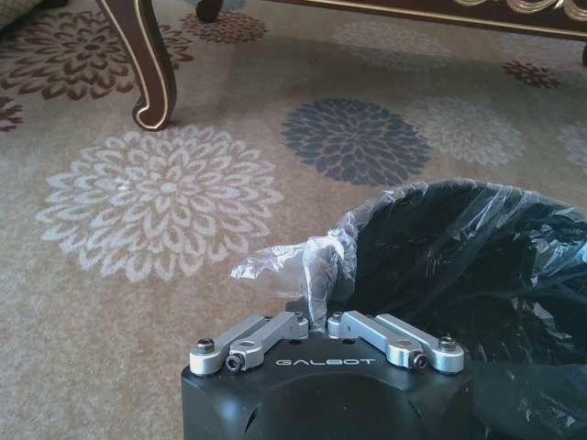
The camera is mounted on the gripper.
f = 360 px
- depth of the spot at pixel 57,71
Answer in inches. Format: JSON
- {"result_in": 38.4}
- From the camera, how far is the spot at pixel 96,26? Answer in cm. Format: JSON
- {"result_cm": 118.1}
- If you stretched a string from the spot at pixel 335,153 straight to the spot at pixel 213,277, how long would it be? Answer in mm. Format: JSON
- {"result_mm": 438}
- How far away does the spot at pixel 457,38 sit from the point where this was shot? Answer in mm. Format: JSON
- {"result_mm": 1502}
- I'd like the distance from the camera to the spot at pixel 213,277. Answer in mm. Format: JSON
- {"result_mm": 604}
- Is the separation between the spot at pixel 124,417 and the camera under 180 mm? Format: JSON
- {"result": false}
